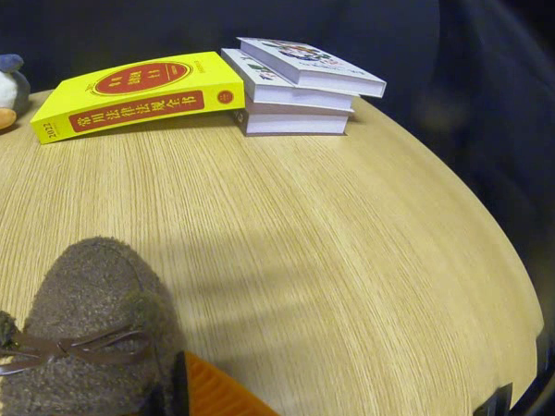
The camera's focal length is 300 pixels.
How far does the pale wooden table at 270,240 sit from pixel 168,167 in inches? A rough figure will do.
About 6 in.
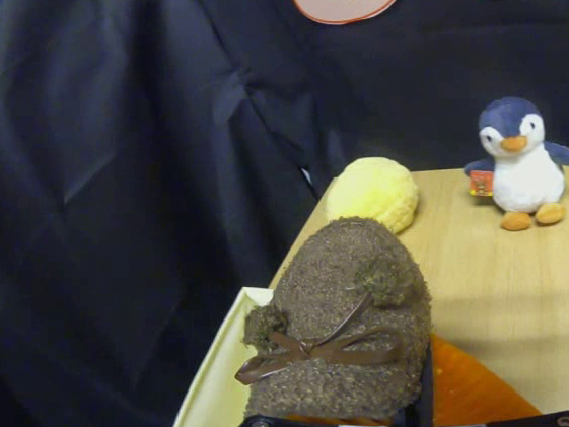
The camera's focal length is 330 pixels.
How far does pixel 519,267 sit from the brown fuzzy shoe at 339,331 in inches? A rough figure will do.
About 16 in.
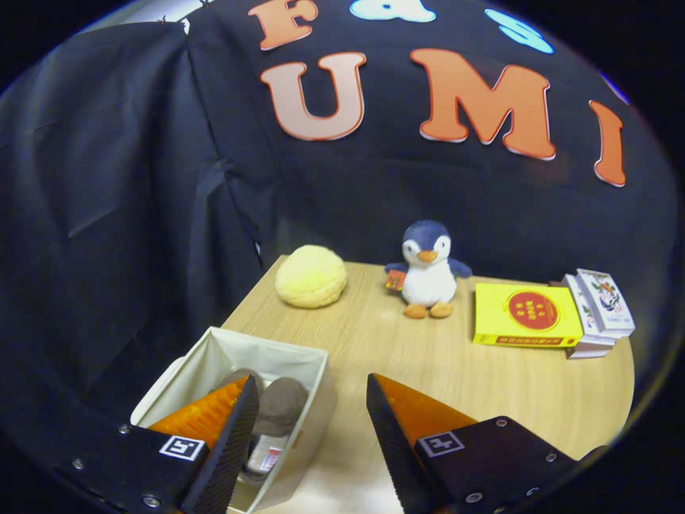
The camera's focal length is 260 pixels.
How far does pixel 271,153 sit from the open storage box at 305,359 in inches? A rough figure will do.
About 30 in.
